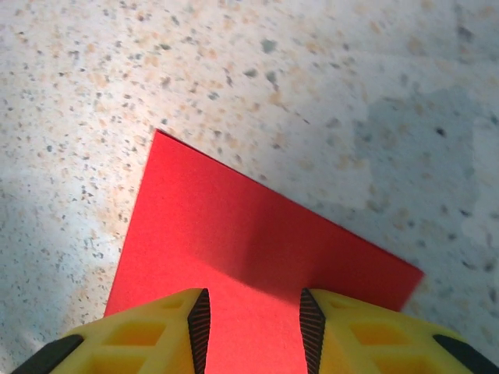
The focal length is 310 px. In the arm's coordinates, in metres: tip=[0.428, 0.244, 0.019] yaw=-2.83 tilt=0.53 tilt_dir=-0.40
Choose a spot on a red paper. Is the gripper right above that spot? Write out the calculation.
Red paper: at (208, 227)
Spot straight below the gripper: (265, 292)
Error right in the picture ≈ -0.021 m
Error up in the picture ≈ 0.020 m
Picture right, in the arm's axes = (cos(yaw), sin(yaw)) = (cos(-2.83), sin(-2.83)) = (-0.952, -0.307)
Picture up, in the arm's axes = (-sin(yaw), cos(yaw)) = (0.307, -0.952)
Move = error right · picture right + error up · picture up = -0.021 · (-0.952, -0.307) + 0.020 · (0.307, -0.952) = (0.026, -0.013) m
Target = tip + move = (0.428, 0.244) + (0.026, -0.013) = (0.454, 0.231) m
Distance to move = √(0.026² + (-0.013)²) = 0.029 m
Lined up (within 0.02 m)? 0.029 ≥ 0.02, so no
